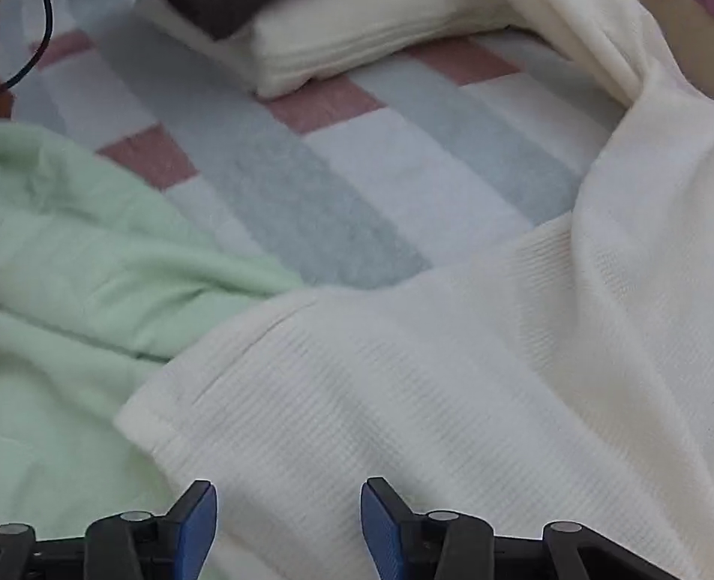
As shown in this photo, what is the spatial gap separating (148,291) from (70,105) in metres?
0.24

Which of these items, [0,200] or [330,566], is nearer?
[330,566]

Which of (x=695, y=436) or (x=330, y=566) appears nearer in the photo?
(x=330, y=566)

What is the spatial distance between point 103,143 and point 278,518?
0.906 feet

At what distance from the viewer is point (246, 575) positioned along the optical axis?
0.15 metres

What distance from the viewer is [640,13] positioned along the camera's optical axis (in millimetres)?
317

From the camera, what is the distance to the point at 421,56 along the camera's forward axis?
0.41 meters

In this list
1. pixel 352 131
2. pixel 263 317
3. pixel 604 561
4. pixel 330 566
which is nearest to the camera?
pixel 604 561

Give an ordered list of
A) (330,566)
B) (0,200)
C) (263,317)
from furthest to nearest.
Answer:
(0,200) → (263,317) → (330,566)

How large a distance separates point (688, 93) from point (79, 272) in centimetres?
40.6

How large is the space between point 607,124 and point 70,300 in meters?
0.37

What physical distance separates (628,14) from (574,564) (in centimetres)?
36.5

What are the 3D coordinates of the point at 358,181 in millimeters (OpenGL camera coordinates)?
(2, 60, -307)

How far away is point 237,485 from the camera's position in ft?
0.51

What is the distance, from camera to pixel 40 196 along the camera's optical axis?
0.862ft

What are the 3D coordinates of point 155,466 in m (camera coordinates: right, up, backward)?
(-0.067, -0.059, -0.173)

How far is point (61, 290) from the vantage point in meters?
0.20

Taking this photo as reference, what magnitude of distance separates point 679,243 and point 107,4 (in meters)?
0.54

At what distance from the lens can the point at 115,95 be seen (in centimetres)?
36.5

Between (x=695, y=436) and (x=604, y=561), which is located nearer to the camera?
(x=604, y=561)

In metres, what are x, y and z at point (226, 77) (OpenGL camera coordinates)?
(-0.089, 0.155, -0.377)

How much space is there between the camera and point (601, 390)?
203 millimetres

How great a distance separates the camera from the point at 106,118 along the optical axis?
0.35 meters
